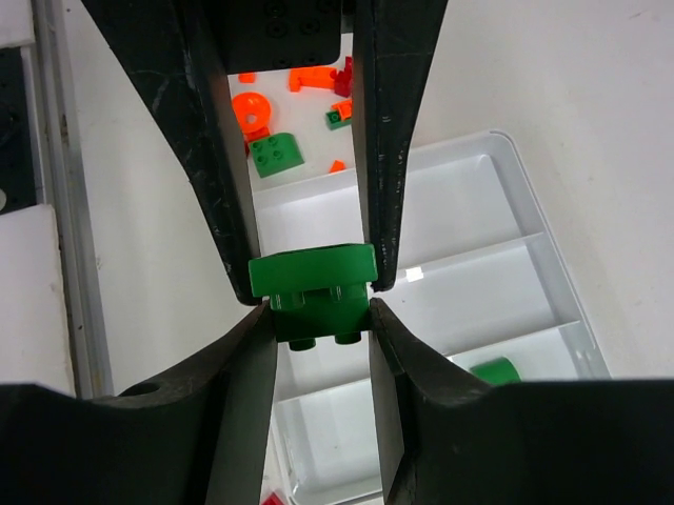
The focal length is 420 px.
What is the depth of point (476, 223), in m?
0.399
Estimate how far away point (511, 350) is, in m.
0.366
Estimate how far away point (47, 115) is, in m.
0.443
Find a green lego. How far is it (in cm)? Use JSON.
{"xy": [275, 153], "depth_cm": 40.9}
